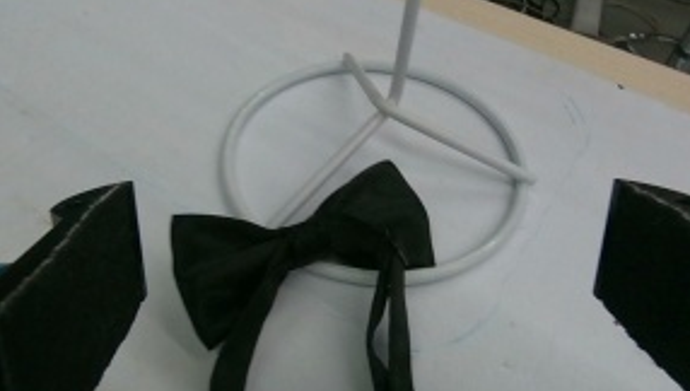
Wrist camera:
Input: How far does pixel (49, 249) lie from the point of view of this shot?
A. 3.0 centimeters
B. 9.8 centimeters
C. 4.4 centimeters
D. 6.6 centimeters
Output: D
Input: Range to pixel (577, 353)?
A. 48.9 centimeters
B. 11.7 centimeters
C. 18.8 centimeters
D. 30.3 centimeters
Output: C
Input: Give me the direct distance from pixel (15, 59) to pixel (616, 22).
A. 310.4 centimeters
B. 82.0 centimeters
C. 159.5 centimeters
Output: C
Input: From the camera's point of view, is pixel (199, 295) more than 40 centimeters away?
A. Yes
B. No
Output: B
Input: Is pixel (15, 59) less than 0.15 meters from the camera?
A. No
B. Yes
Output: A
